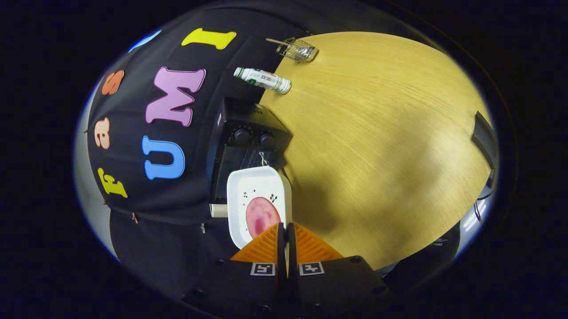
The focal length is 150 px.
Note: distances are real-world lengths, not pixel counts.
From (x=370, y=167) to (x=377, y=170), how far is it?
0.051ft

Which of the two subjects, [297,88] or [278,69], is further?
[278,69]

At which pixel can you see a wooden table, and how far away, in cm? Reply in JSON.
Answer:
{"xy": [377, 155], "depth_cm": 21.1}

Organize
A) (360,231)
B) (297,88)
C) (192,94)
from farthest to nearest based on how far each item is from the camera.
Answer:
(192,94) > (297,88) > (360,231)

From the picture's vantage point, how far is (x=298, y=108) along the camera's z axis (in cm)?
39.7

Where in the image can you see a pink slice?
(263,216)

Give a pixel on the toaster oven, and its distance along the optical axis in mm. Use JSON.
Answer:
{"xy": [249, 137], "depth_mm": 312}

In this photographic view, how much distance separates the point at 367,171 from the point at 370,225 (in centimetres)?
10.9

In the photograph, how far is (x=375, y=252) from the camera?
175 mm

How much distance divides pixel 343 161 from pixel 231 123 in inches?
9.69

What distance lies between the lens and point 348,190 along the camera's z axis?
252mm

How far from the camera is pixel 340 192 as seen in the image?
0.266 m

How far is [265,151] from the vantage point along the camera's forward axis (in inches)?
14.93

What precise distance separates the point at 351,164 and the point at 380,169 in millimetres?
60

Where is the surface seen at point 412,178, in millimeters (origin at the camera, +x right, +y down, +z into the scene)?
(186, 22, 157)

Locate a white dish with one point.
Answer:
[259, 195]

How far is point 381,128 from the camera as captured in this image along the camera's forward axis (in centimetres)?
20.5

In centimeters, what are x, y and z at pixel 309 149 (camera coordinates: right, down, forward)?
(5.3, -4.6, 35.0)

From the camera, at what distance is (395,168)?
0.183 m

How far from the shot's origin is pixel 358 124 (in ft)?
0.800

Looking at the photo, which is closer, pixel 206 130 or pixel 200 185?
pixel 206 130
